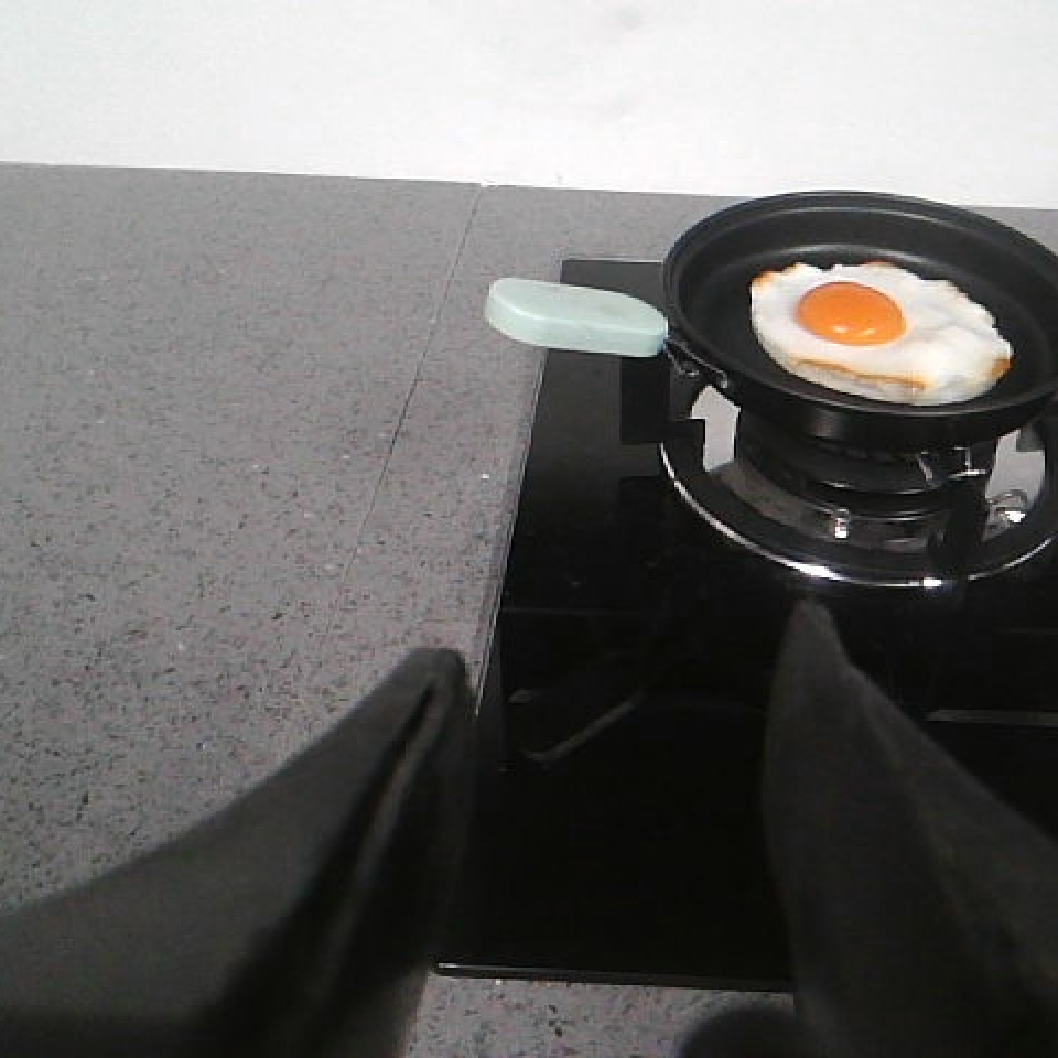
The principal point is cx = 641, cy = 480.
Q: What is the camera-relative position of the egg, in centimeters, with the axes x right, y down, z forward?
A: (9.2, -5.7, 41.4)
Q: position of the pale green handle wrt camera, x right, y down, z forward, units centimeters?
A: (-3.2, -5.1, 33.5)
